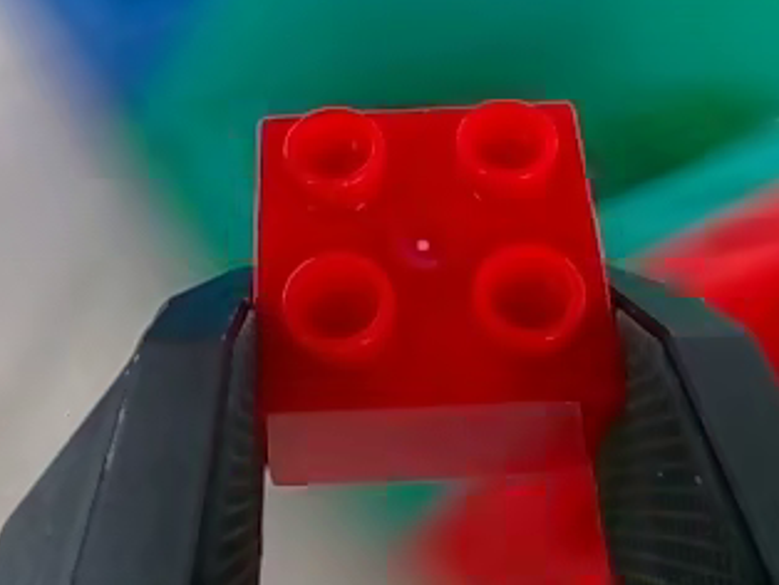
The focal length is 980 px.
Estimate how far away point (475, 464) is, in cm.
9.3
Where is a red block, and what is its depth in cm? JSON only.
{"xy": [440, 278], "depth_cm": 8.8}
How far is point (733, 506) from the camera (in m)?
0.061
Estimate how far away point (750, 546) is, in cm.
5.9
